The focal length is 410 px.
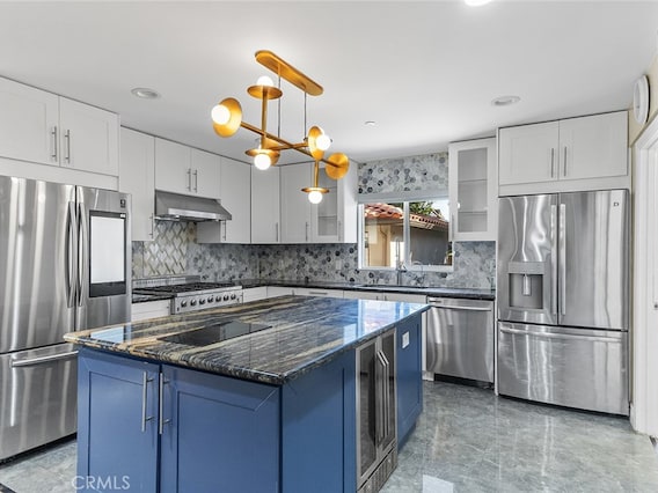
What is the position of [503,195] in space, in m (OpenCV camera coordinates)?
(1.58, -0.47, 3.77)

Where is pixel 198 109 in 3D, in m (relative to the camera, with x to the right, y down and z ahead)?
(-1.04, -1.10, 3.23)

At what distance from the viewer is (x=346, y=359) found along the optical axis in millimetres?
1933

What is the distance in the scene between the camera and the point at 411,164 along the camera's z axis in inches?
195

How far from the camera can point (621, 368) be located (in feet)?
10.7

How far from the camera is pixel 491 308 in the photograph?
12.7 feet

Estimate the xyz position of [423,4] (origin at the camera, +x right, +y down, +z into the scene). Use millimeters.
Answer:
(433, -1116, 1895)

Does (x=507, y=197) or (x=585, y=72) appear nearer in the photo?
(x=585, y=72)

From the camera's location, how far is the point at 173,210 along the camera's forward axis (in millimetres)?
3913

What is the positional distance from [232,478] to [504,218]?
3123mm

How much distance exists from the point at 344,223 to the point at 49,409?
337 centimetres

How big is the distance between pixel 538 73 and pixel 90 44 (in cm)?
267

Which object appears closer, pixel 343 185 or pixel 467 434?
pixel 467 434

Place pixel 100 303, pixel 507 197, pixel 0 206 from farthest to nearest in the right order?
pixel 507 197, pixel 100 303, pixel 0 206

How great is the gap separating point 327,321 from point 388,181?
3115 millimetres

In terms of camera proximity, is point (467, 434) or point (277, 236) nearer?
point (467, 434)

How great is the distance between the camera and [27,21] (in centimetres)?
197

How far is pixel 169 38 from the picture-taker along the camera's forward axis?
85.2 inches

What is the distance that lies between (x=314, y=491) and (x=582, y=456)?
2014mm

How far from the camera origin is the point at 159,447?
1696 millimetres

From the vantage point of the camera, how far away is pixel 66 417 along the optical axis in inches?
109

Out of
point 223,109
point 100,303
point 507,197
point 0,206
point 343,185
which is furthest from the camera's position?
point 343,185

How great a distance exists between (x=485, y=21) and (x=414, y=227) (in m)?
3.13
